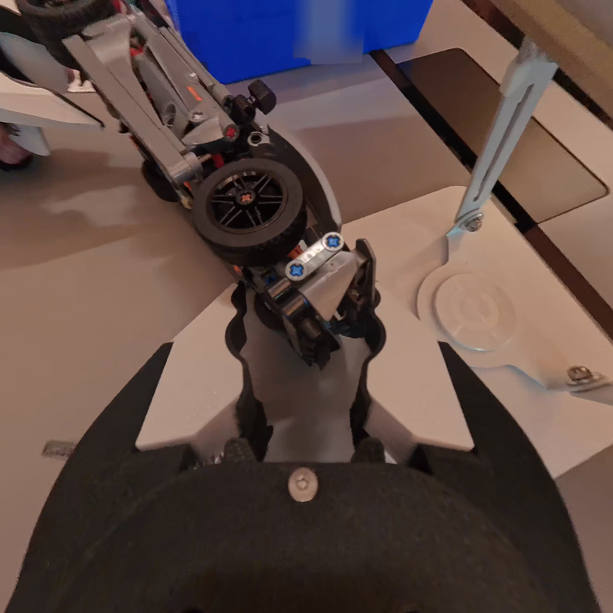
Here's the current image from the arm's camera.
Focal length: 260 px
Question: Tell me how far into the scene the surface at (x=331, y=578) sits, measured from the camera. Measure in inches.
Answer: 1.5

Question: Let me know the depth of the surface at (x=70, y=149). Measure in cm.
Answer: 26.0

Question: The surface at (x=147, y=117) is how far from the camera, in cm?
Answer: 11.1

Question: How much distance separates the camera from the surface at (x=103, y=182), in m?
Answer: 0.247

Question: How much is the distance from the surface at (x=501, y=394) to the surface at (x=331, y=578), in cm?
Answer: 19.7

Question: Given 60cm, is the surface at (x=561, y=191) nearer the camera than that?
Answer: Yes

